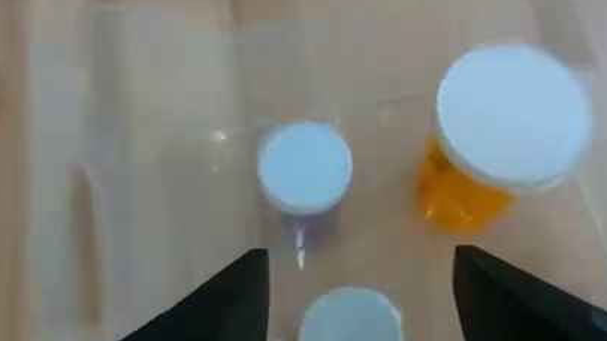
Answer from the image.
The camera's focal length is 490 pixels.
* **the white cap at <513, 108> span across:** 0.043 m
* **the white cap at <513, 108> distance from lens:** 0.134 m
